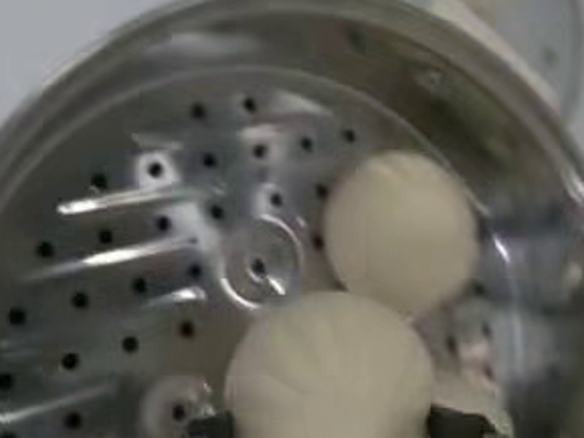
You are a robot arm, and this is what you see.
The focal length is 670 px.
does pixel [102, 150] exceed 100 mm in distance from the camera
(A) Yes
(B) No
(A) Yes
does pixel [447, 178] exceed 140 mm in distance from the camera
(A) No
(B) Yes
(B) Yes
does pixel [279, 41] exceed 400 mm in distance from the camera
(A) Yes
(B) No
(B) No
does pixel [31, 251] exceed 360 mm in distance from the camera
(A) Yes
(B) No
(B) No
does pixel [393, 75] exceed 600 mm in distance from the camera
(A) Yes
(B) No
(B) No
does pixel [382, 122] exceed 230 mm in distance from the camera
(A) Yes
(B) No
(A) Yes
